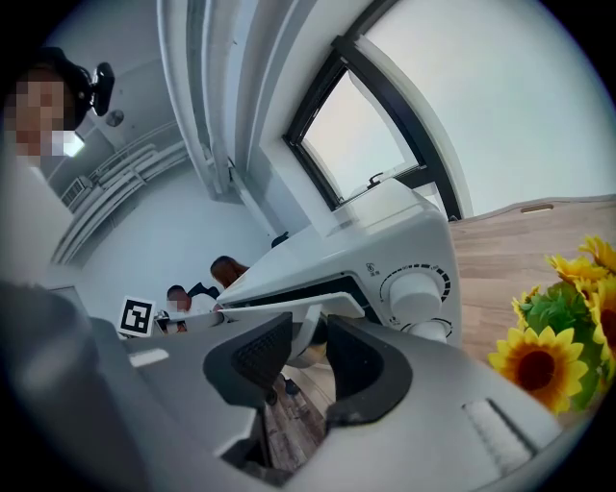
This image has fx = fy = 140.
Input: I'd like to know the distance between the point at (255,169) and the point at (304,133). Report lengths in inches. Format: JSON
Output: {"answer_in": 28.5}
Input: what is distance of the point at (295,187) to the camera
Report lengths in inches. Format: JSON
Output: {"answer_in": 47.4}
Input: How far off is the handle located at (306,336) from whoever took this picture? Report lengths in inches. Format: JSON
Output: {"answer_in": 3.8}
